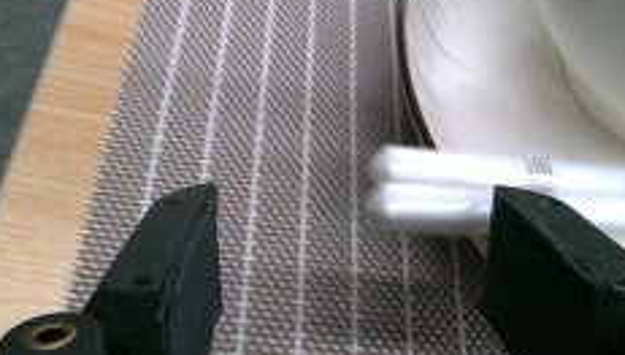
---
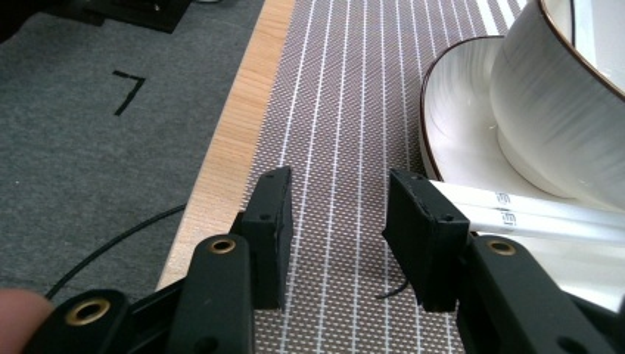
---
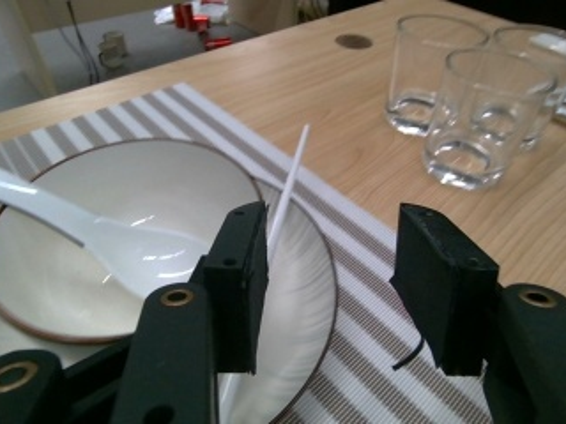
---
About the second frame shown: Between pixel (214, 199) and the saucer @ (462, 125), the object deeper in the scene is the saucer @ (462, 125).
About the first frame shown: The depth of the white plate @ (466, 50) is 0.171 metres.
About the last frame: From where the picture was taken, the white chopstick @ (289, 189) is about 0.237 metres away.
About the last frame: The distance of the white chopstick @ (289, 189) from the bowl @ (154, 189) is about 0.078 metres.
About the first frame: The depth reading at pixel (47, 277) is 0.127 metres.
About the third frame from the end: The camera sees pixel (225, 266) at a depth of 0.135 metres.
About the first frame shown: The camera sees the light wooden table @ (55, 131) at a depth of 0.147 metres.
